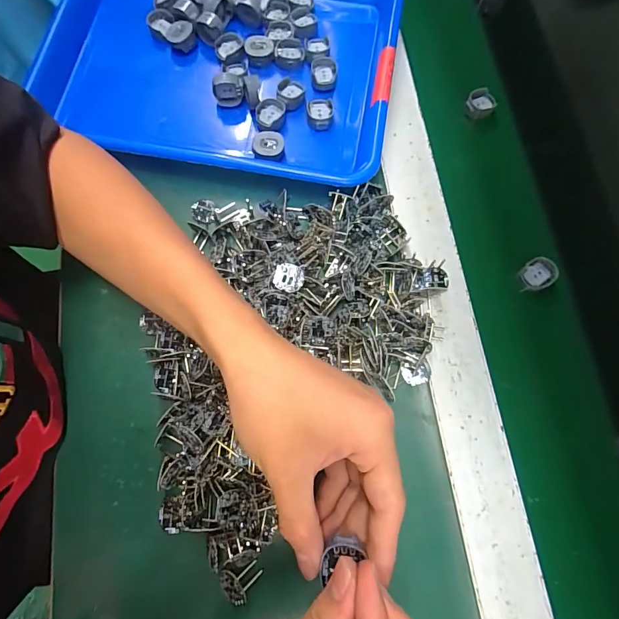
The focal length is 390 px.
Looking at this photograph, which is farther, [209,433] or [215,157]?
[215,157]

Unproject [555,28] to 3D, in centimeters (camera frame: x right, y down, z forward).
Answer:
(70.9, -81.1, 116.7)

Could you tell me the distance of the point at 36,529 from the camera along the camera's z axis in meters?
0.615

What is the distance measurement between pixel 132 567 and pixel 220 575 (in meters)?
0.064

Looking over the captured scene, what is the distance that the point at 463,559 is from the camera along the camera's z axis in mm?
276

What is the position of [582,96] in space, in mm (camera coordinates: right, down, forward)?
(808, -631, 1199)

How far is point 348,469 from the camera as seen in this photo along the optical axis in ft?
0.724

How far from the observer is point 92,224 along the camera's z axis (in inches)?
9.49

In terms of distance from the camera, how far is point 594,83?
1159mm

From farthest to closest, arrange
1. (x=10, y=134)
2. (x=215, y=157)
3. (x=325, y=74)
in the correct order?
(x=325, y=74), (x=215, y=157), (x=10, y=134)

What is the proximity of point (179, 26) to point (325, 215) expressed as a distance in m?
0.251

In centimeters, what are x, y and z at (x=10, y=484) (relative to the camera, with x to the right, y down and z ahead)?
(-20.7, 12.1, 25.4)

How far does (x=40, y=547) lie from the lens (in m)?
0.608

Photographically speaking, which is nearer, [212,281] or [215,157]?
[212,281]

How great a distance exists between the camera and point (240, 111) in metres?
0.376

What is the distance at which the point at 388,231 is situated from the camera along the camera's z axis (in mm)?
344

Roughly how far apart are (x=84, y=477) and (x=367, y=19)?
1.663ft

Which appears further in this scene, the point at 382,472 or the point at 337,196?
the point at 337,196

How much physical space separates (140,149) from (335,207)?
0.177 m

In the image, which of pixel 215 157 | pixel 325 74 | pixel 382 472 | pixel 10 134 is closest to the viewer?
pixel 382 472

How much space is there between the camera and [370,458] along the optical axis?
0.180 metres

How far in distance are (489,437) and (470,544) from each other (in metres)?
0.077

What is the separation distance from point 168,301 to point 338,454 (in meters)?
0.131
